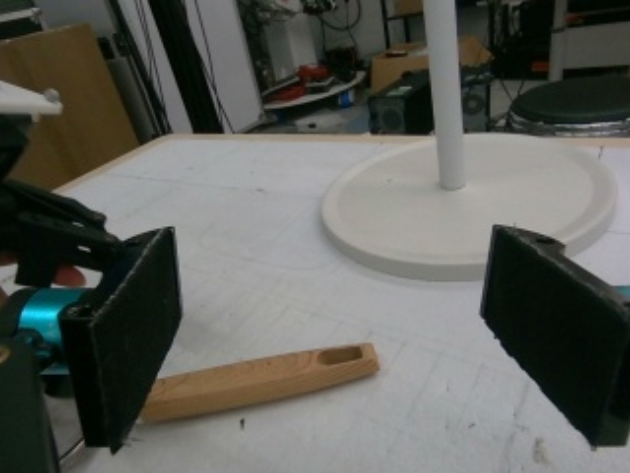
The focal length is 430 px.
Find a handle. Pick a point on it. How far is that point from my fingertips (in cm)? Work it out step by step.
Where the fingertips would meet: pixel (320, 261), depth ≈ 11.2 cm
Handle: pixel (264, 379), depth ≈ 20.3 cm
Ahead = object depth - fingertip depth = 20.3 - 11.2 = 9.1 cm
Right of the fingertips ≈ -1.9 cm
Down from the fingertips ≈ 6.1 cm
Distance = √(ahead² + right² + down²) = √(9.1² + (-1.9)² + 6.1²) = 11.1 cm
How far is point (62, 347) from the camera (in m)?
0.070
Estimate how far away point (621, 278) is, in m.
0.224
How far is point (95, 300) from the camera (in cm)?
7.3
